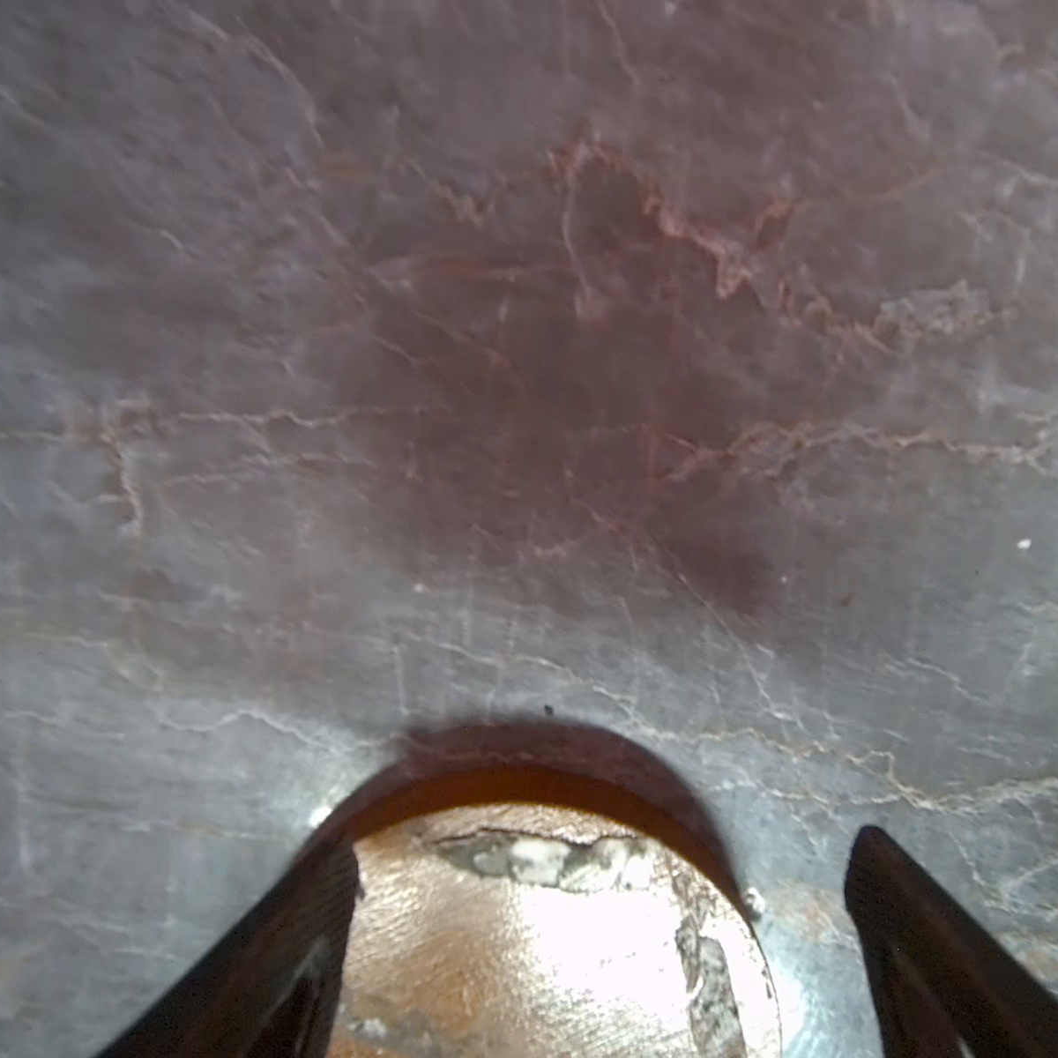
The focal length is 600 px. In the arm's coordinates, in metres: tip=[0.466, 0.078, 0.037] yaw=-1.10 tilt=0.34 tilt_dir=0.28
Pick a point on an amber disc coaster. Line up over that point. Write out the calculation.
Amber disc coaster: at (540, 953)
Where the gripper would land: (592, 814)
Offset right in the image ≈ -0.010 m
Offset up in the image ≈ -0.026 m
Image right, in the arm's axes = (cos(yaw), sin(yaw)) = (cos(-1.10), sin(-1.10)) = (0.454, -0.891)
Image up, in the arm's axes = (-sin(yaw), cos(yaw)) = (0.891, 0.454)
Move = offset right × image right + offset up × image up = -0.010 × (0.454, -0.891) + (-0.026) × (0.891, 0.454) = (-0.028, -0.003) m
New position = tip + move = (0.466, 0.078) + (-0.028, -0.003) = (0.438, 0.075) m
Distance to move = √((-0.028)² + (-0.003)²) = 0.028 m
Lined up already (within 0.02 m)? 0.028 ≥ 0.02, so no
